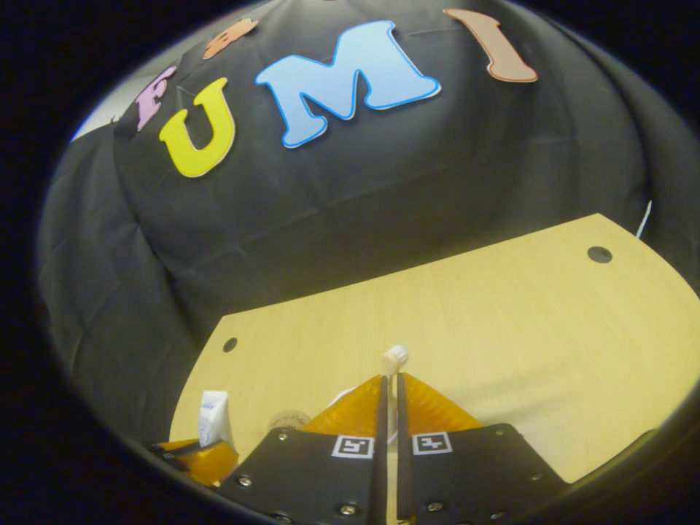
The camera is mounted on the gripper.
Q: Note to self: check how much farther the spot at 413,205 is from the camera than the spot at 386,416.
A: 40.6 cm
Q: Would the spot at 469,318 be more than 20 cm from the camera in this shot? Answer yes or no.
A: yes
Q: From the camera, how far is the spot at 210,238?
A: 67.6 cm
